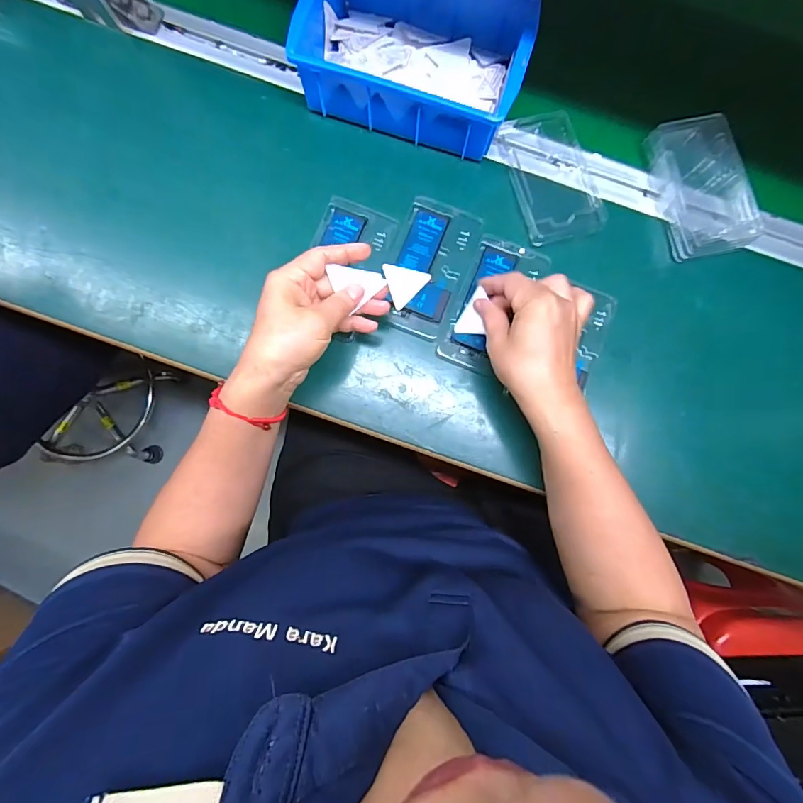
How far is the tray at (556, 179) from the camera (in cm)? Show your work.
Edge pixels: (528, 116), (571, 238)
Actual span ≈ 12.8 cm
Span in pixels = √((571 - 528)² + (238 - 116)²) = 129 px
Focal length ≈ 420 px
Distance from the camera = focal length × actual span / span in pixels = 420 × 12.8 / 129 = 41.7 cm
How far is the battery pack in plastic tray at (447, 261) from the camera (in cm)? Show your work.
Edge pixels: (452, 207), (407, 332)
Actual span ≈ 13.0 cm
Span in pixels = √((452 - 407)² + (332 - 207)²) = 133 px
Distance from the camera = focal length × actual span / span in pixels = 420 × 13.0 / 133 = 41.1 cm
